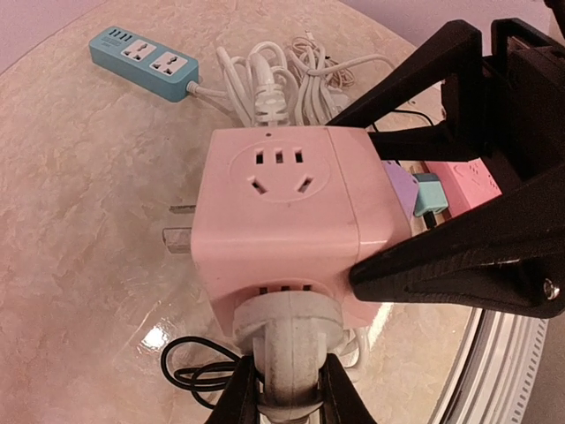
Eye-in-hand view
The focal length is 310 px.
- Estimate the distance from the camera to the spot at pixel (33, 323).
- about 207 mm
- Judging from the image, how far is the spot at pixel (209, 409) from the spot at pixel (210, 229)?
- about 218 mm
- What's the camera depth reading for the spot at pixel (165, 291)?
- about 252 mm
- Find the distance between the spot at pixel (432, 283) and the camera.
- about 82 mm
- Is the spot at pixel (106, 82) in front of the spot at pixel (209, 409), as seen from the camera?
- no
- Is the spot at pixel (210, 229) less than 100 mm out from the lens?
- yes
